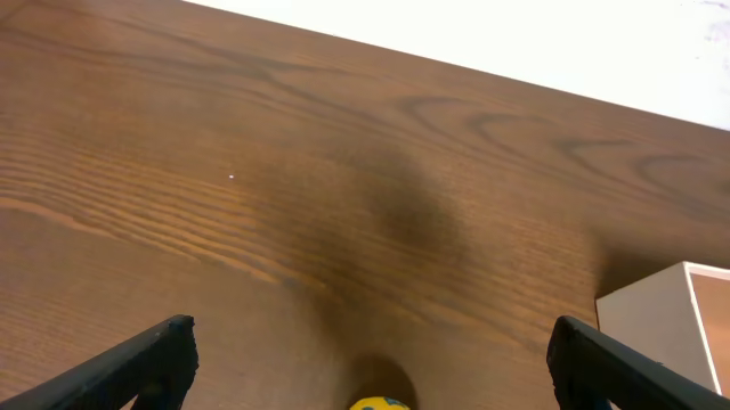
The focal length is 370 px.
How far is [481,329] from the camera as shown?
12.79 inches

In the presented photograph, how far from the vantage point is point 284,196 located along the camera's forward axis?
0.371 meters

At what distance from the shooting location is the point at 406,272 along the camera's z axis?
0.344 meters

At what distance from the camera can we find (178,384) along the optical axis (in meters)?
0.088

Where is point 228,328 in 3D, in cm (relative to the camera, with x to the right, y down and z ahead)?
(-11.6, 10.1, 30.3)

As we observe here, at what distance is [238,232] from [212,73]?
0.220 metres

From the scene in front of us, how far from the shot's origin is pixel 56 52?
435mm

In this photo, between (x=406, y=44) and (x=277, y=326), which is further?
(x=406, y=44)

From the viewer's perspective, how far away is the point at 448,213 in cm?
38.1

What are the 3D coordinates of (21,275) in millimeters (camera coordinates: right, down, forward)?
(-290, 58, 305)

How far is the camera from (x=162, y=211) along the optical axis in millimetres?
348

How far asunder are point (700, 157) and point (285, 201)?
20.08 inches

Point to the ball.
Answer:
(374,402)

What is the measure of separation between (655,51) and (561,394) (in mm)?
478

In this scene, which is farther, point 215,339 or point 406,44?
point 406,44

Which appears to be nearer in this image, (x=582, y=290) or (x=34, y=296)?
(x=34, y=296)

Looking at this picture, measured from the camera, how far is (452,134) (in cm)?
43.5

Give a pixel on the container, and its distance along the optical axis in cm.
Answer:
(673, 313), 26.8 cm

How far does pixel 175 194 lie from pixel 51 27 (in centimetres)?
30.9
